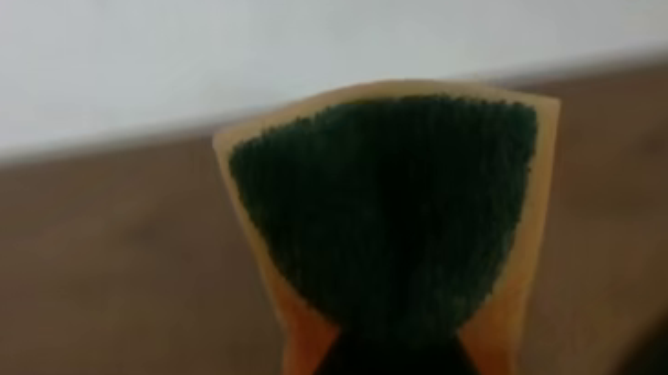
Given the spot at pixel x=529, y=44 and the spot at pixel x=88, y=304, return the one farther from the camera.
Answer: The spot at pixel x=529, y=44
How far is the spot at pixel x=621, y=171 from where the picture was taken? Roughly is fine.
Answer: About 17 inches
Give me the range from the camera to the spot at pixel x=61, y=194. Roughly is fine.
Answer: About 19 inches
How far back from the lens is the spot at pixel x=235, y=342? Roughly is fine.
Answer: About 15 inches
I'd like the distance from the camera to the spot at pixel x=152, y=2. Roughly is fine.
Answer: About 16 inches
